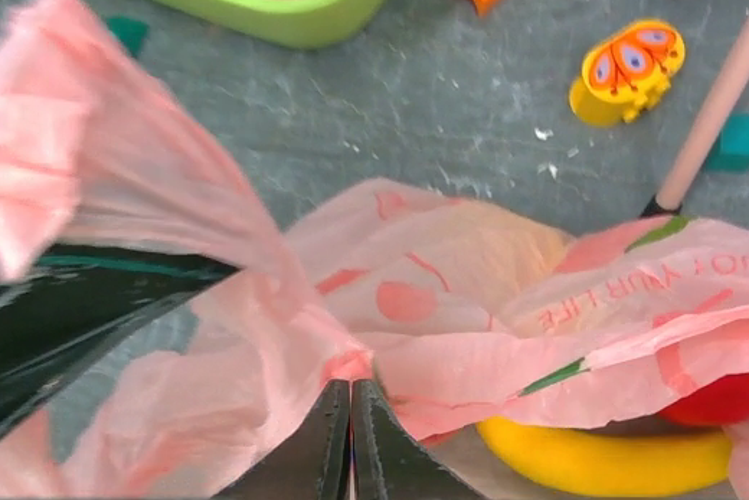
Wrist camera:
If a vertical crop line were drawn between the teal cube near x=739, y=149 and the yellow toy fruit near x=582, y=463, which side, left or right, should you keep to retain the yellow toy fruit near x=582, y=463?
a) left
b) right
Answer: a)
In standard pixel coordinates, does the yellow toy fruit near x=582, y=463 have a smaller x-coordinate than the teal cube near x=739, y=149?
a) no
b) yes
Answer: b)
